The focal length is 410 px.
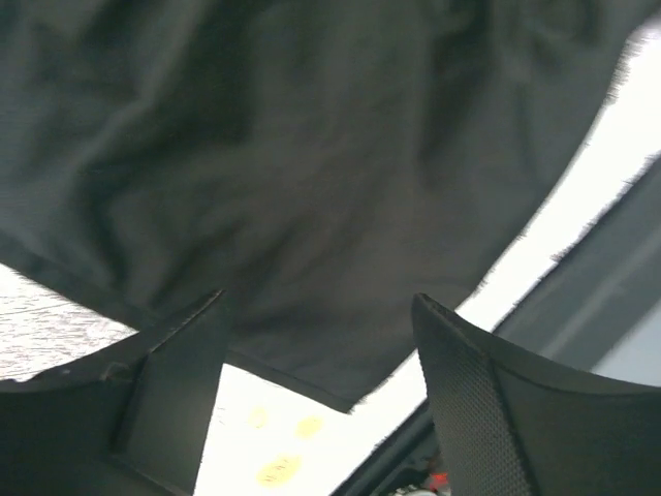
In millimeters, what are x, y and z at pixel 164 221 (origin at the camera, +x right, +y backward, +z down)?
(-71, -182, -14)

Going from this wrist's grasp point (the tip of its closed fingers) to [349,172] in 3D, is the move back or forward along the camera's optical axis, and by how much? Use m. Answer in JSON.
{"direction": "forward", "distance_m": 0.049}

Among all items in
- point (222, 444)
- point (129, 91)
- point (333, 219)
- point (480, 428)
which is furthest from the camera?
point (222, 444)

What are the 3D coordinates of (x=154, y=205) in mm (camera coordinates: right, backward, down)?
(-74, -178, -21)

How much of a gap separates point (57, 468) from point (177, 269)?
5.42 inches

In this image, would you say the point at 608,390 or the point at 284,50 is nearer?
the point at 608,390

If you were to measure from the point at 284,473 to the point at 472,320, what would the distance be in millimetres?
165

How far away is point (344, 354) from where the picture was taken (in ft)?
0.806

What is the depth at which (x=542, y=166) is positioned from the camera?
232mm

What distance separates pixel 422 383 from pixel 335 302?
0.336 feet

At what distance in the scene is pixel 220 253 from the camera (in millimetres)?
196

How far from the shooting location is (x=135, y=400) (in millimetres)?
79

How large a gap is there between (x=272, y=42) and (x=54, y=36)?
79mm

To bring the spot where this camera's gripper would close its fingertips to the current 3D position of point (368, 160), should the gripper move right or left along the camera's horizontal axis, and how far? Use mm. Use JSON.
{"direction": "right", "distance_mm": 24}

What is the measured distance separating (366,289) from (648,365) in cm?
30.6

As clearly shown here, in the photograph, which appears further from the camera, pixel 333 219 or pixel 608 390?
pixel 333 219

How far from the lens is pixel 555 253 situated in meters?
0.264

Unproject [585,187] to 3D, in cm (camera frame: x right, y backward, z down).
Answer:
(16.3, -24.8, -4.0)

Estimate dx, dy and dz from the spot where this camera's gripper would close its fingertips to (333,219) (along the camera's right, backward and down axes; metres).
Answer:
(0.007, -0.057, -0.034)

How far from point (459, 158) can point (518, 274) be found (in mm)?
98

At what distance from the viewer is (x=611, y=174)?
0.821 ft

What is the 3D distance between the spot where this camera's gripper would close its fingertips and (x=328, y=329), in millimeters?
89

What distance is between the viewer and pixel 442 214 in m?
0.225

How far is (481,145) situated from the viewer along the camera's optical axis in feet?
0.702

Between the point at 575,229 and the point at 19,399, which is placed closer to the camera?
the point at 19,399

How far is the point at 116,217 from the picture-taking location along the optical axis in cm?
17.5

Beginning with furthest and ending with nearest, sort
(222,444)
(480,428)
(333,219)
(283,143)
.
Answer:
(222,444), (333,219), (283,143), (480,428)
